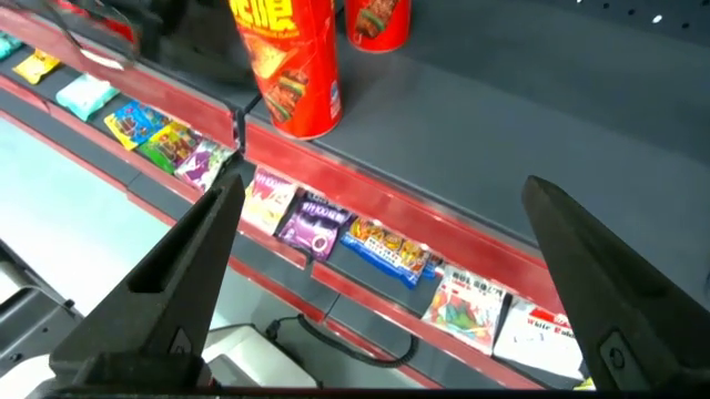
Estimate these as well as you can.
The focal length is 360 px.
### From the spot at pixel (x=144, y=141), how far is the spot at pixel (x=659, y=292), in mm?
974 mm

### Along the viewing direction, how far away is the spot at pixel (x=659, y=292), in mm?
77 mm

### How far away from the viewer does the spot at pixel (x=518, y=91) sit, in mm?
345 mm

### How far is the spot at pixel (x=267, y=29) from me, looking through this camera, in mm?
227 mm

